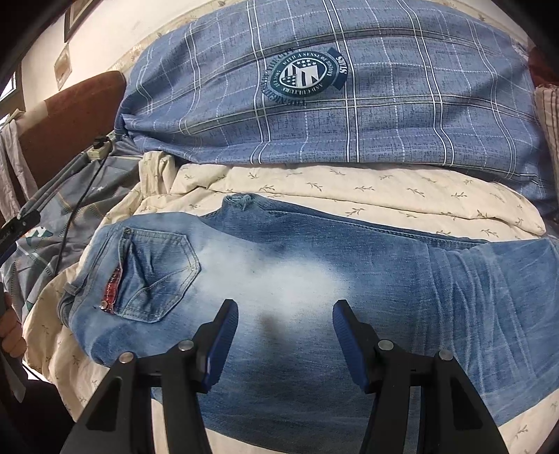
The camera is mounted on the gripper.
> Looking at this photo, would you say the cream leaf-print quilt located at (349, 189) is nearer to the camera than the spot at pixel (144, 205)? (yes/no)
yes
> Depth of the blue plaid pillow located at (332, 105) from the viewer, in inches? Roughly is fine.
12 in
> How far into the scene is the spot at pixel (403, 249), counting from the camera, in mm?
166 mm
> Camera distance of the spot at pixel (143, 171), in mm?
347 mm
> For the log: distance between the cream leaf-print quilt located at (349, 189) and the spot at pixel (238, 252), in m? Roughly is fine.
0.17 m
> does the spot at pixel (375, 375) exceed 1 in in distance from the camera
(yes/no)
yes
